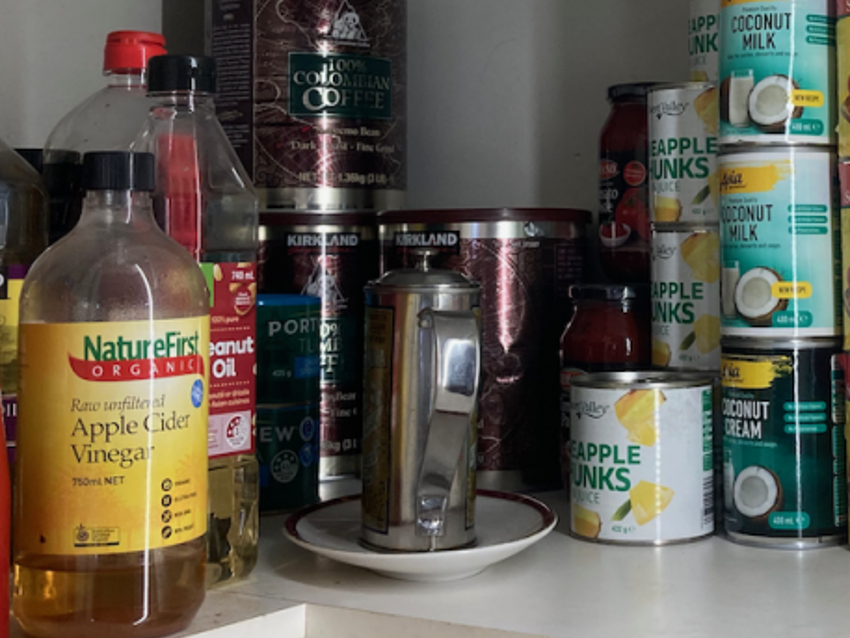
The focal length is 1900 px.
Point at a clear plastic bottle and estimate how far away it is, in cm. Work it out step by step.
Location: (229, 279)
Opposite edges: (185, 56), (246, 573)
Size in pixels = √((246 − 185)² + (573 − 56)²) = 521 px
True size ≈ 24.7 cm
Distance = focal length × true size / size in pixels = 1900 × 24.7 / 521 = 90.1 cm
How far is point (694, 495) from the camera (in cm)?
96.7
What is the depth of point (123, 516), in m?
0.78
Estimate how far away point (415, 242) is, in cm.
107.8
